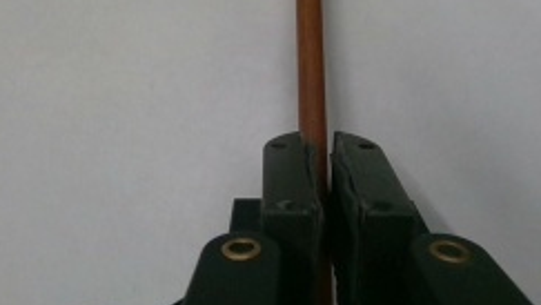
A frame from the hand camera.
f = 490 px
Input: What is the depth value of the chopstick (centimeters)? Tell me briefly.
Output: About 13.7 centimeters.
